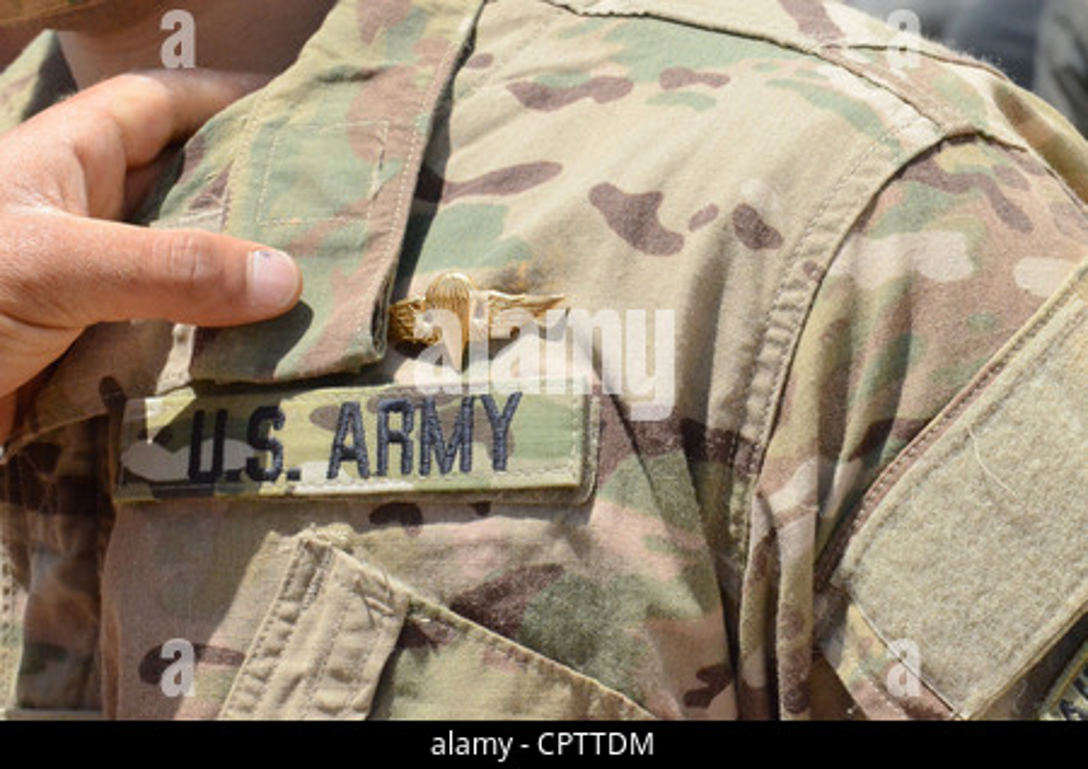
* **the gold jump wings pin at pixel (463,315) camera depth:** 0.445 meters
